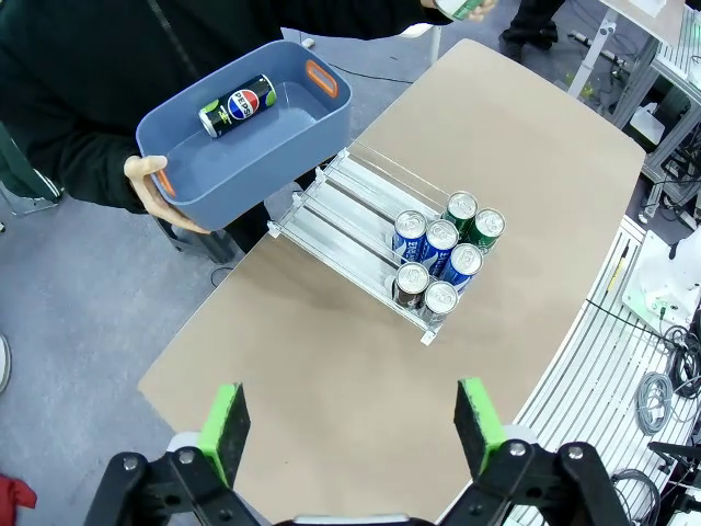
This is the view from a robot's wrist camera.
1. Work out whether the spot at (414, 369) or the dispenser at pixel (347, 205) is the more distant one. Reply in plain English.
Farther: the dispenser at pixel (347, 205)
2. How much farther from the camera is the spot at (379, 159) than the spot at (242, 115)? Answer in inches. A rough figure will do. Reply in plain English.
That's about 10 inches.
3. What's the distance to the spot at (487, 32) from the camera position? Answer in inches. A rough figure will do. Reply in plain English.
85 inches, roughly.
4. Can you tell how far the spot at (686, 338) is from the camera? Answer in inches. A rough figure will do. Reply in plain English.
I'd estimate 29 inches.
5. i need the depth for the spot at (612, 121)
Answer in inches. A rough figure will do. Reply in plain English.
Around 66 inches.
